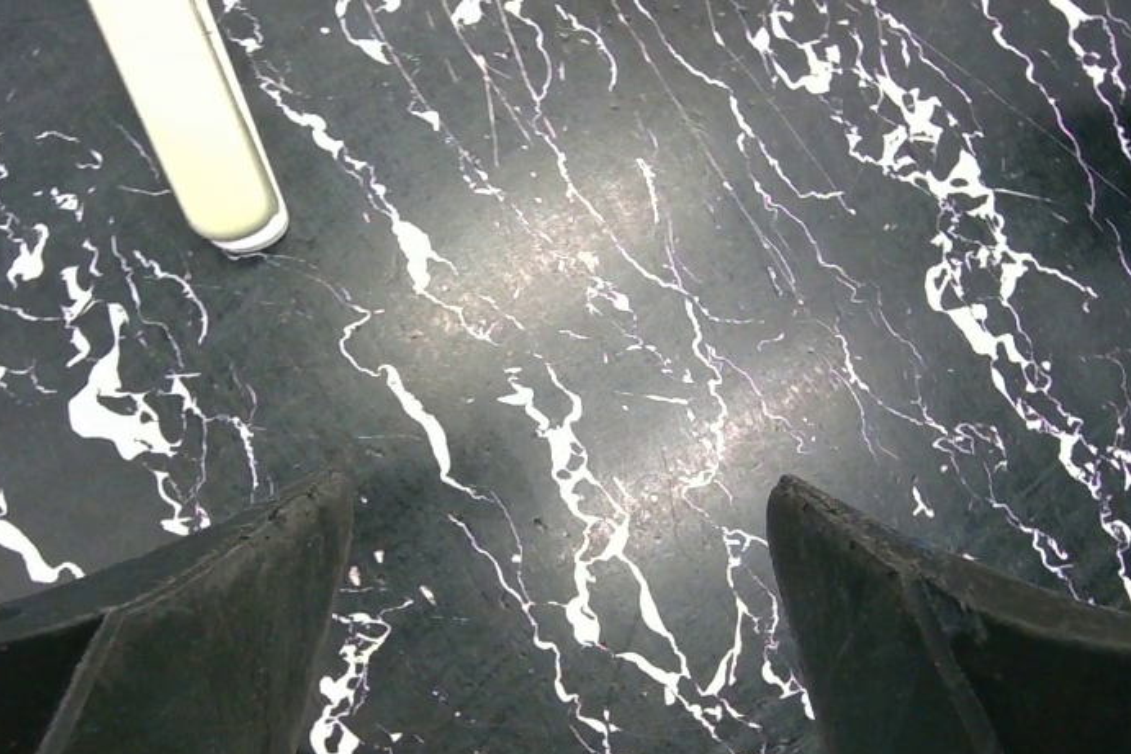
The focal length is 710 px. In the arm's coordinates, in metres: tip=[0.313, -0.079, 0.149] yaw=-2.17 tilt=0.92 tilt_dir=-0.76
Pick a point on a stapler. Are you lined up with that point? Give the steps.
Stapler: pixel (192, 115)
Going straight down, the gripper lands at: (493, 451)
Gap right in the image ≈ -0.100 m
Gap up in the image ≈ 0.109 m
Image right, in the arm's axes = (cos(yaw), sin(yaw)) = (cos(-2.17), sin(-2.17)) = (-0.564, -0.826)
Image up, in the arm's axes = (-sin(yaw), cos(yaw)) = (0.826, -0.564)
Move = gap right × image right + gap up × image up = -0.100 × (-0.564, -0.826) + 0.109 × (0.826, -0.564) = (0.146, 0.021) m
Goal = tip + move = (0.313, -0.079) + (0.146, 0.021) = (0.459, -0.058) m
Length of the move = √(0.146² + 0.021²) = 0.148 m
Lined up (within 0.02 m)? 0.148 ≥ 0.02, so no
